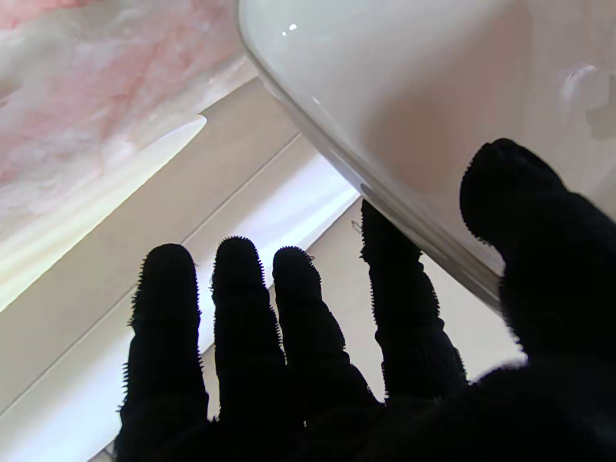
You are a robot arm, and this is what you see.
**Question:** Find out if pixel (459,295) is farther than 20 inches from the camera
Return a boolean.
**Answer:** false

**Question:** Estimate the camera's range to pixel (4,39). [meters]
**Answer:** 0.169 meters

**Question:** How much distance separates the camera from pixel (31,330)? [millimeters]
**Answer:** 283 millimeters

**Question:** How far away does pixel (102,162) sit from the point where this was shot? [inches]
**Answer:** 11.6 inches

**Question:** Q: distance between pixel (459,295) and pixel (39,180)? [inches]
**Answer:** 13.2 inches

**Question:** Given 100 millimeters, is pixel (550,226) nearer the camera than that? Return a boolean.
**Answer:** true

